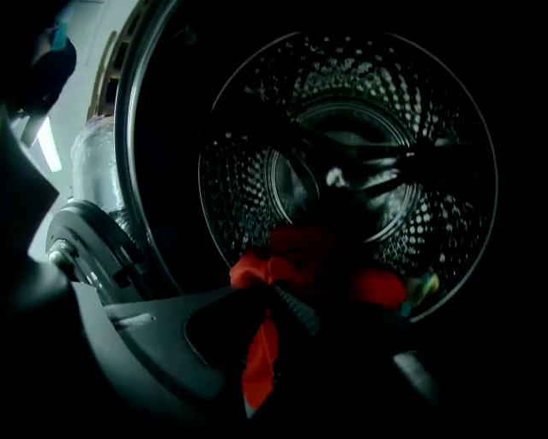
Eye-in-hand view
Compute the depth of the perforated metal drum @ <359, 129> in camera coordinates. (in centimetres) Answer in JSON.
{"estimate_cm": 30.8}
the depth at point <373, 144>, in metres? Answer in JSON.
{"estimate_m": 0.303}
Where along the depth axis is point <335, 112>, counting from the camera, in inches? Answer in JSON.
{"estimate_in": 12.7}
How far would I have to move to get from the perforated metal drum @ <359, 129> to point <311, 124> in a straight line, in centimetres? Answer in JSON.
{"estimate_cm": 15.5}
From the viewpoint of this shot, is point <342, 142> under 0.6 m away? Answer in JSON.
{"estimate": true}
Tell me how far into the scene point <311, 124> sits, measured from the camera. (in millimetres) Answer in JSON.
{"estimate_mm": 367}
